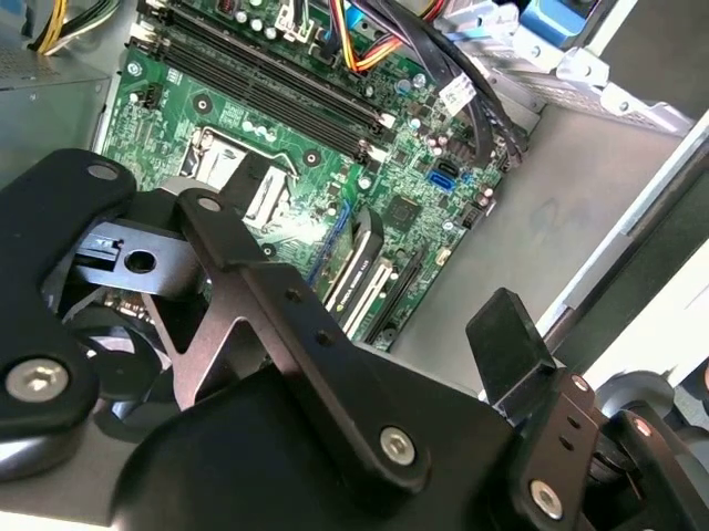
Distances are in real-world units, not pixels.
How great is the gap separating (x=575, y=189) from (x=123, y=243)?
0.690 ft

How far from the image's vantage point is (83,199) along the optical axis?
8.1 centimetres

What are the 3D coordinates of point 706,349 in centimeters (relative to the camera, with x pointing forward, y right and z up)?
(38.2, 31.1, -7.6)

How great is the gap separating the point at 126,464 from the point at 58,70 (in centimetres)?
26.3

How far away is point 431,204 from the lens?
303 mm

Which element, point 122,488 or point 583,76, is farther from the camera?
point 583,76

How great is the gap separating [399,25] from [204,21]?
0.390 ft

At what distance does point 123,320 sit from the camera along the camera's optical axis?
27.7cm

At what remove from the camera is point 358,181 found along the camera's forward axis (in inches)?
11.58

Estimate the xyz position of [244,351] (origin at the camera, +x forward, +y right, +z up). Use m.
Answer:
(0.088, -0.022, -0.018)

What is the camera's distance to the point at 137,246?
91 mm

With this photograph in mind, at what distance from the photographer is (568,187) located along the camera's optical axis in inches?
8.96

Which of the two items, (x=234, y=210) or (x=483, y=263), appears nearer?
(x=234, y=210)

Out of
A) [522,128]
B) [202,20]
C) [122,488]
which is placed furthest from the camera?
[522,128]

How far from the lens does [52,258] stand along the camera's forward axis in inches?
2.68

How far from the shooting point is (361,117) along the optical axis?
27.1 cm

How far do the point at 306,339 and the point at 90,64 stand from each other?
290 mm

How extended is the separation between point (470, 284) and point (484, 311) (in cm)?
13.4

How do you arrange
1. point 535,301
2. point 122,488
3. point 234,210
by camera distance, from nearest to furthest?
point 122,488 < point 234,210 < point 535,301

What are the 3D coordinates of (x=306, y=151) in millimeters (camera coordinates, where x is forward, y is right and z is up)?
(286, -30, 73)

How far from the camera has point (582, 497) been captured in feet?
0.234

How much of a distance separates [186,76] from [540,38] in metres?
0.212

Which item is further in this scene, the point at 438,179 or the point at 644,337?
the point at 644,337
